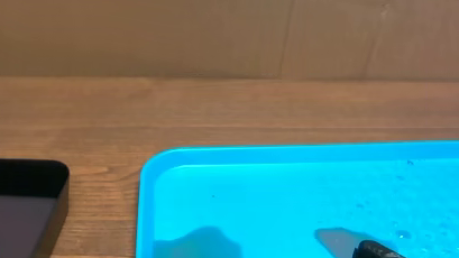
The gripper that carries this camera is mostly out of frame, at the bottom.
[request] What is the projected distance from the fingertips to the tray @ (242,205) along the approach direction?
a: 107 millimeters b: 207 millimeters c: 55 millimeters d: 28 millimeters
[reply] b
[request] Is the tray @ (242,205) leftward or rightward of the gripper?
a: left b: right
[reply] b
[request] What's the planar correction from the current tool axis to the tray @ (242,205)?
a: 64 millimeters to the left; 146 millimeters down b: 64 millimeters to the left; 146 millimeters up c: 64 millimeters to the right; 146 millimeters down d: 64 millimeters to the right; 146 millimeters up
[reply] c
